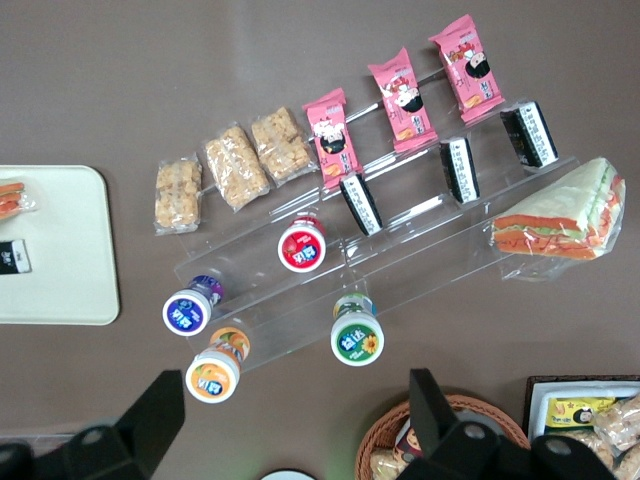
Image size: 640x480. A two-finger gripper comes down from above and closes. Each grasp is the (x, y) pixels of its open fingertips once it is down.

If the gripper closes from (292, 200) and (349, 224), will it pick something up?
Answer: No

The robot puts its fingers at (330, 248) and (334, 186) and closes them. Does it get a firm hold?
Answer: No

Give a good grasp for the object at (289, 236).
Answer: [[275, 233], [332, 254]]

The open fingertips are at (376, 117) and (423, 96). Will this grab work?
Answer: Yes

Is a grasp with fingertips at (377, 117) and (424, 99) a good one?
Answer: Yes

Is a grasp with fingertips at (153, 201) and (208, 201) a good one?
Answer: Yes

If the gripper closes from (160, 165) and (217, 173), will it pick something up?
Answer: No

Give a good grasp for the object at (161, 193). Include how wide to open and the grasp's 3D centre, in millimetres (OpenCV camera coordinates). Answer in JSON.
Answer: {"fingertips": [[153, 196], [206, 195]], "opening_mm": 82, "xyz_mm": [-216, -67, 577]}

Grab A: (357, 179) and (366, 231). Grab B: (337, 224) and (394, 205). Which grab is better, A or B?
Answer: B

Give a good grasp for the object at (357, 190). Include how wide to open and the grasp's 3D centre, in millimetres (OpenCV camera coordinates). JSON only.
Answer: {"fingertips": [[341, 211], [379, 194]], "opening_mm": 51, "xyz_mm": [45, -47, 485]}

